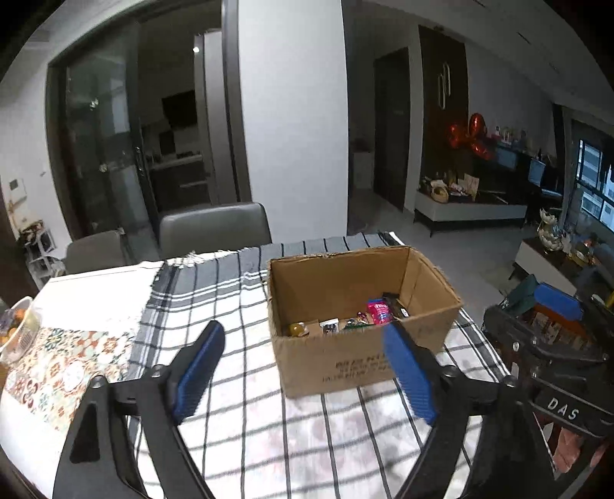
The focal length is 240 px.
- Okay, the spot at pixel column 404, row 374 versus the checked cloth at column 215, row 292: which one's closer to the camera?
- The closer one is the spot at pixel column 404, row 374.
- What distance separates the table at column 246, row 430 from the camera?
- Depth: 0.26 m.
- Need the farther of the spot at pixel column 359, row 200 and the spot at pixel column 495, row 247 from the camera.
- The spot at pixel column 359, row 200 is the more distant one.
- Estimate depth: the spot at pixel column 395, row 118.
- Roughly 2.41 m.
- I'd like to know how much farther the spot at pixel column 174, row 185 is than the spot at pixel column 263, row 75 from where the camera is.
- Around 1.92 m, I think.
